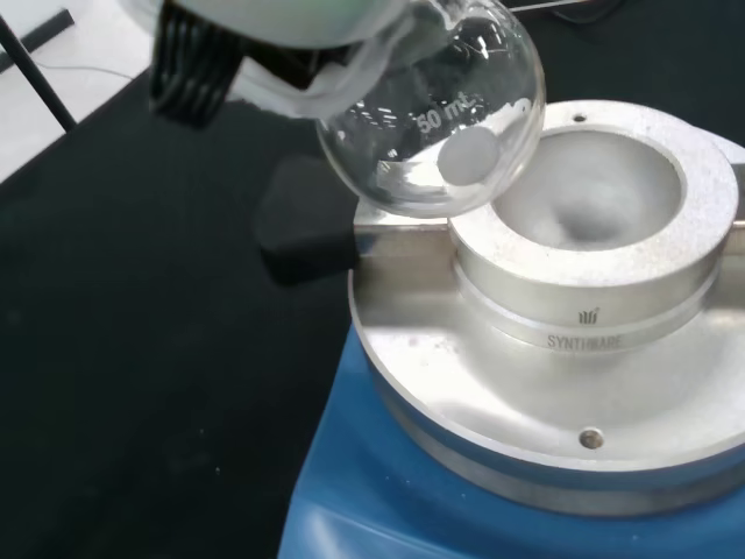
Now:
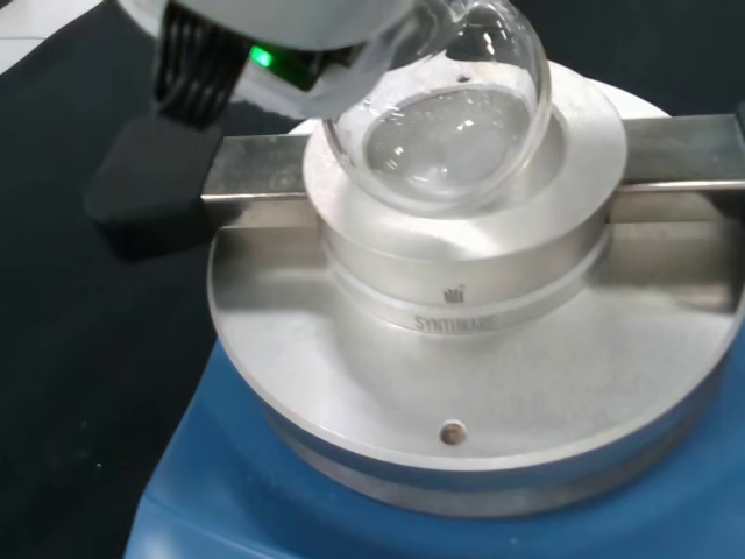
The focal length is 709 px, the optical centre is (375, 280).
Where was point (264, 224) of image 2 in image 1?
[402, 253]
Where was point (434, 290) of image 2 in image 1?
[571, 312]
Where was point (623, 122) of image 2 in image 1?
[732, 166]
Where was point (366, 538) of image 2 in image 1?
[499, 533]
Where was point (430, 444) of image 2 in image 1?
[571, 447]
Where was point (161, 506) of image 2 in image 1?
[311, 500]
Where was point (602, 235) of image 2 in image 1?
[715, 266]
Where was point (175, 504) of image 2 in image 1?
[323, 500]
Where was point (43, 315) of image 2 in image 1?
[153, 331]
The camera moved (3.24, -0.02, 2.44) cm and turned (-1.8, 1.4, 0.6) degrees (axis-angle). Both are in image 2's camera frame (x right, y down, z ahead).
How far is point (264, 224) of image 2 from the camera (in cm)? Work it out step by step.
Same point in image 1: (402, 253)
Lens distortion: small
With the camera's turn undone = (402, 253) rotated by (1.8, -1.4, -0.6) degrees = (384, 230)
Disparity in x = 384 - 264 = 120 px
Pixels from centre = 384 - 375 = 9 px
Depth = (focal length * move right - pixels from centre * move ahead) / disparity = (709 * 3.24 - 9 * 2.44) / 120 = (2297.16 - 21.96) / 120 = 2275.2 / 120 = 19.0 cm
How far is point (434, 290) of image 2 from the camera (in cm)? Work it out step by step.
Same point in image 1: (571, 312)
Lens distortion: small
With the camera's turn undone = (571, 312) rotated by (1.8, -1.4, -0.6) degrees = (553, 288)
Disparity in x = 553 - 434 = 119 px
Pixels from centre = 553 - 375 = 178 px
Depth = (focal length * move right - pixels from centre * move ahead) / disparity = (709 * 3.24 - 178 * 2.44) / 119 = (2297.16 - 434.32) / 119 = 1862.84 / 119 = 15.7 cm
